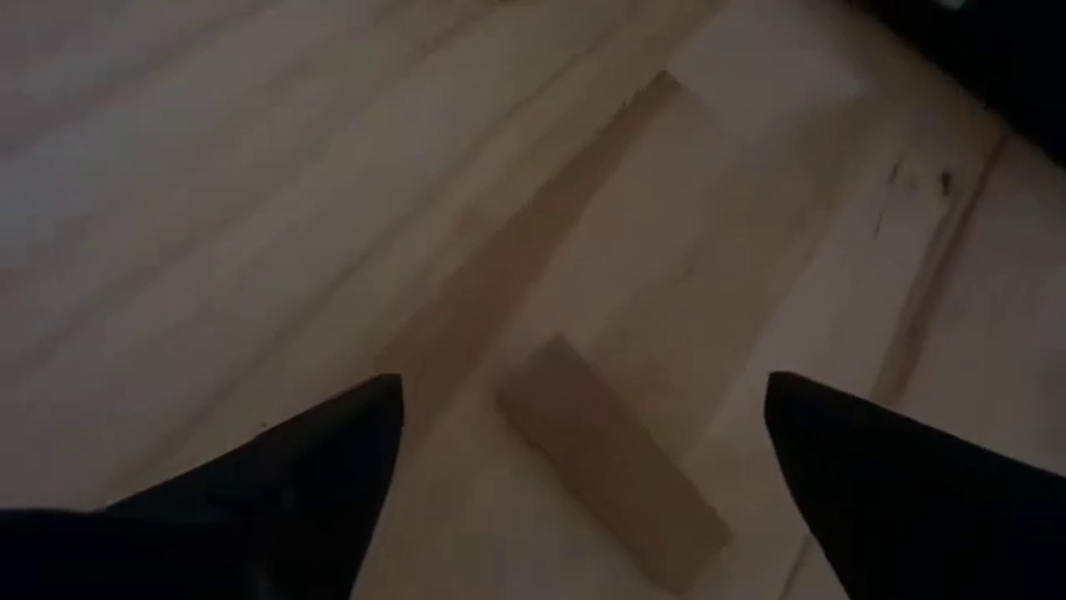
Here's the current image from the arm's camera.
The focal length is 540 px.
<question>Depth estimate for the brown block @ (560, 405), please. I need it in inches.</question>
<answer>about 6.4 inches</answer>
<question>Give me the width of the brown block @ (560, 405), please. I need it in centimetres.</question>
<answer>about 2.8 centimetres</answer>
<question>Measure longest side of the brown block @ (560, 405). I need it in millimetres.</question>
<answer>about 79 millimetres</answer>
